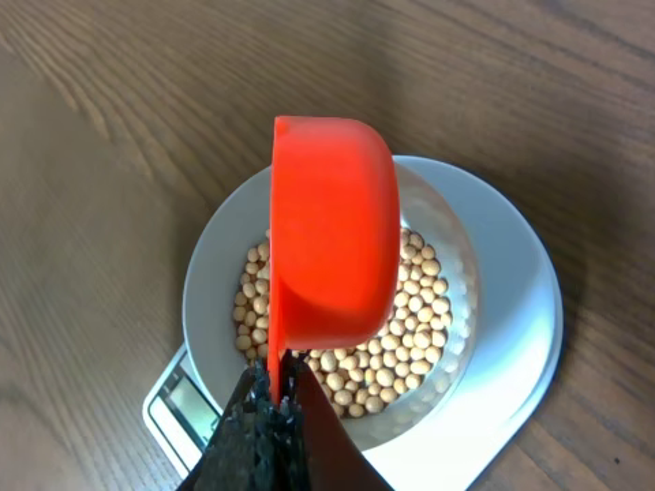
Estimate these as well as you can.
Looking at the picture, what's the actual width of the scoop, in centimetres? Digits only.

2.6

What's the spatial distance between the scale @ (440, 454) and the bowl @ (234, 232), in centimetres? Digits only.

12.9

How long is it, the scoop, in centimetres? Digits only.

5.3

